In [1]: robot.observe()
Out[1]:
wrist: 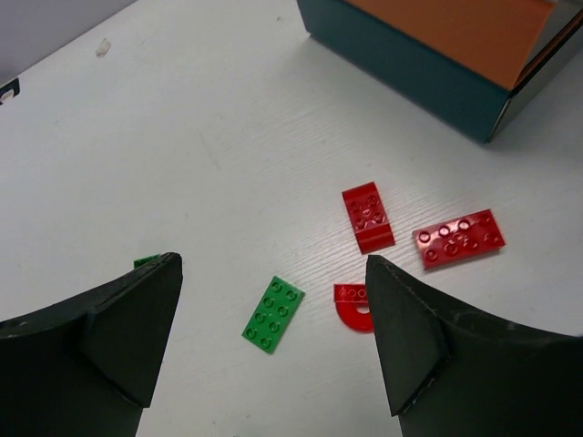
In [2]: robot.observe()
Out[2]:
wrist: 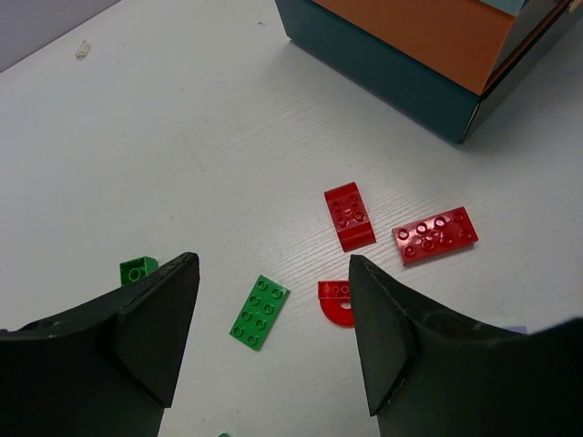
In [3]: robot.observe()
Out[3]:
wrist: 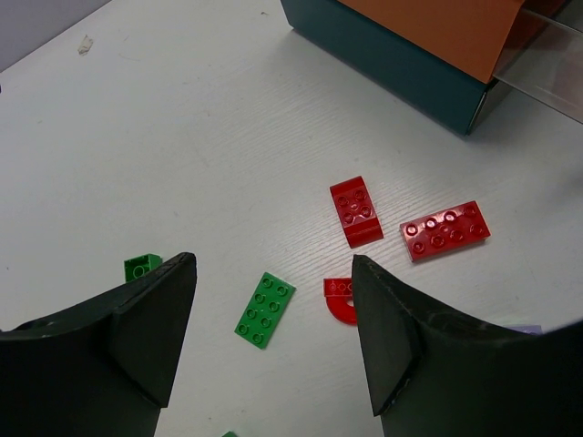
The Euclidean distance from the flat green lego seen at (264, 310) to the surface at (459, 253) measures 7.0 in.
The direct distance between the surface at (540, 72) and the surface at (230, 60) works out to 12.5 in.
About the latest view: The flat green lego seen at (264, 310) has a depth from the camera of 13.0 in.
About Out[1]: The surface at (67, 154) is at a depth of 18.7 in.
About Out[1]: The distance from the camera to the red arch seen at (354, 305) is 12.0 in.
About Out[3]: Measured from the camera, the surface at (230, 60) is 16.6 in away.
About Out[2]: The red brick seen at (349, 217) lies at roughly 12.9 in from the camera.
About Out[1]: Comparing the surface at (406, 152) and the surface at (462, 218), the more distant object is the surface at (406, 152).
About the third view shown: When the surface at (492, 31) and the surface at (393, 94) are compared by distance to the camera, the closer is the surface at (492, 31).
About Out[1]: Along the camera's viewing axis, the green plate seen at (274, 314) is 12.9 in out.
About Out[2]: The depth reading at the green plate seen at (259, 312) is 13.2 in.
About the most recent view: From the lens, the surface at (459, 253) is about 12.0 in away.
